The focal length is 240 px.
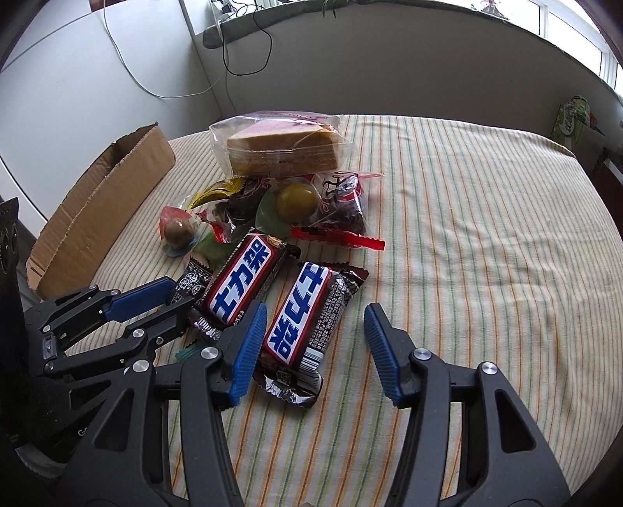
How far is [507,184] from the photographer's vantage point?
16.4cm

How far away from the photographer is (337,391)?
0.10 metres

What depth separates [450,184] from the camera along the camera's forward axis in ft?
0.57

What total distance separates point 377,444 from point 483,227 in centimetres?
15.8

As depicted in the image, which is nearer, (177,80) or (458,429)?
(458,429)

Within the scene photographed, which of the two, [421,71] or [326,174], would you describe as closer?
[326,174]

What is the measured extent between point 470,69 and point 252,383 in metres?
0.75

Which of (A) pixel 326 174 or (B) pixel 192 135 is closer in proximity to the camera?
(A) pixel 326 174

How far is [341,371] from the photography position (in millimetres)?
112

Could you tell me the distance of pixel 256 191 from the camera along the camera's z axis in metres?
0.16

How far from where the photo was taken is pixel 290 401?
0.10m

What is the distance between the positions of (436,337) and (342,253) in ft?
0.26

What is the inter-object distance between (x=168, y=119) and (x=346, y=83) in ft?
1.58

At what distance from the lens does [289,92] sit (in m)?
0.58

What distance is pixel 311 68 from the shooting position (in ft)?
1.68

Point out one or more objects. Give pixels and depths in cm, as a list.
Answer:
- striped cloth (486, 233): 14.1 cm
- green-yellow ball snack (295, 202): 15.8 cm

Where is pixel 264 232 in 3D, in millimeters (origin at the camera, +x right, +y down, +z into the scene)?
(-32, -10, 157)

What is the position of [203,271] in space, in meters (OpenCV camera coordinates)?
(-0.074, 0.017, 0.150)
